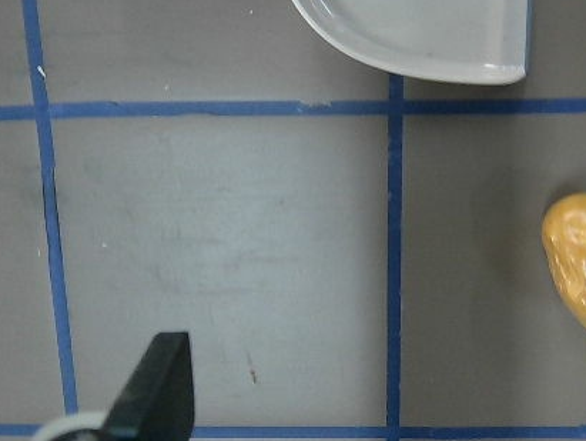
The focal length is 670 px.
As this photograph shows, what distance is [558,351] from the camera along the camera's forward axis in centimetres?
47.2

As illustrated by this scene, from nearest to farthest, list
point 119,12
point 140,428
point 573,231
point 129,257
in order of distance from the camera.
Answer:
point 140,428, point 573,231, point 119,12, point 129,257

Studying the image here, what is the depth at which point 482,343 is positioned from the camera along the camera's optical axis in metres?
0.475

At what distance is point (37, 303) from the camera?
0.498 m

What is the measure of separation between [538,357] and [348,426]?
0.484 ft

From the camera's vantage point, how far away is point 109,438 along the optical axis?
10.2 centimetres

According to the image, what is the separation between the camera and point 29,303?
49.9 cm

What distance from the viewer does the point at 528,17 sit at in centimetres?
41.4

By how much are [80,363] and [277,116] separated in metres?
0.234

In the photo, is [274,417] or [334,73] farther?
[274,417]

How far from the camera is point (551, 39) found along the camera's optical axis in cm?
41.7

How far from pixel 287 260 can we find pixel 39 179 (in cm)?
18.0

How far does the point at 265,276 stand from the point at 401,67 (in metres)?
0.175

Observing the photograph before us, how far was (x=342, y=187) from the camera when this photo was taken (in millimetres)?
456

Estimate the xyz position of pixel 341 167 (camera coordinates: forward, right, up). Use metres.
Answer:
(0.452, 0.033, 0.036)

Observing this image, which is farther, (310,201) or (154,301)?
(154,301)

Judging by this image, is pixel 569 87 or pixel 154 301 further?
pixel 154 301

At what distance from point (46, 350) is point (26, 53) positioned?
8.37 inches

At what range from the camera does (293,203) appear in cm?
46.2

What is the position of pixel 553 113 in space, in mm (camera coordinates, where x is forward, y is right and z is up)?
(429, 173, 71)

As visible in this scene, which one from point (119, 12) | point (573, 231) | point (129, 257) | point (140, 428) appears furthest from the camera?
point (129, 257)

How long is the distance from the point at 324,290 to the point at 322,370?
6.2 cm

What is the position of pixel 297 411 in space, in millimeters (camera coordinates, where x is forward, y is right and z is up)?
(502, 4, -141)
